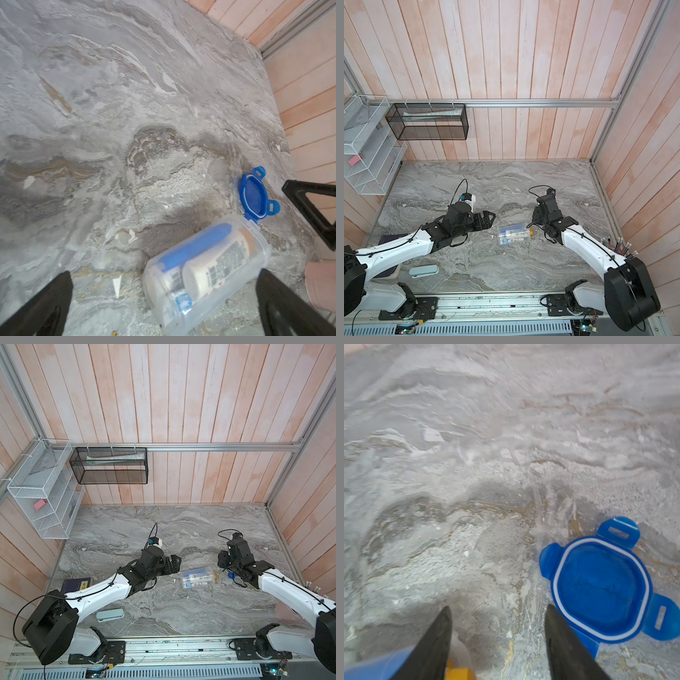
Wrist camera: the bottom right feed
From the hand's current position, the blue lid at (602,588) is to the right.
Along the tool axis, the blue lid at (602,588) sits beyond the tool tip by 6.9 centimeters.
